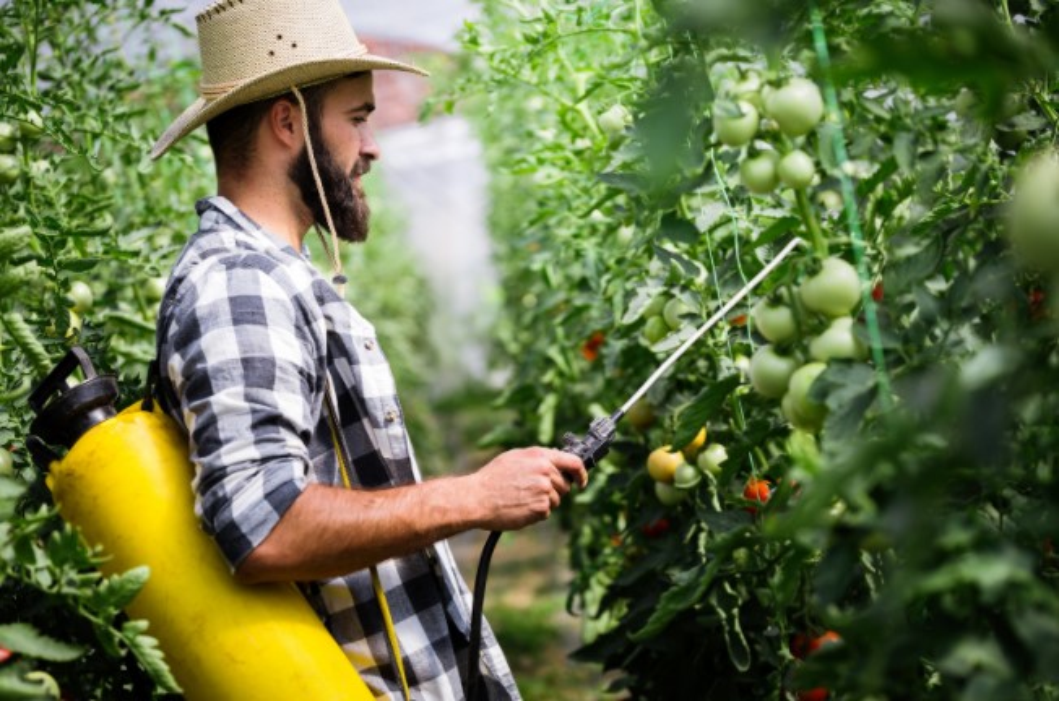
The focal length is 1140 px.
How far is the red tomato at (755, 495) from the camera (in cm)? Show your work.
Edges: (755, 477), (755, 513)
Physical span ≈ 5.0 cm
Span in the image = 513 - 477 = 36 px
Depth = focal length * physical span / span in the image = 1140 * 5.0 / 36 = 158.3 cm
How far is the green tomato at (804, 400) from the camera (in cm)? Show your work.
Edges: (809, 362), (808, 430)
Physical span ≈ 6.0 cm
Span in the image = sqrt((809 - 808)^2 + (430 - 362)^2) = 68 px
Depth = focal length * physical span / span in the image = 1140 * 6.0 / 68 = 100.6 cm
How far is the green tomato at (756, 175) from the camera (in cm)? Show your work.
Edges: (763, 152), (763, 194)
Physical span ≈ 4.1 cm
Span in the image = 194 - 152 = 42 px
Depth = focal length * physical span / span in the image = 1140 * 4.1 / 42 = 111.3 cm
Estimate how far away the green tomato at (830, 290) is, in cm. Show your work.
Edges: (799, 288), (861, 288)
Physical span ≈ 5.7 cm
Span in the image = 861 - 799 = 62 px
Depth = focal length * physical span / span in the image = 1140 * 5.7 / 62 = 104.8 cm
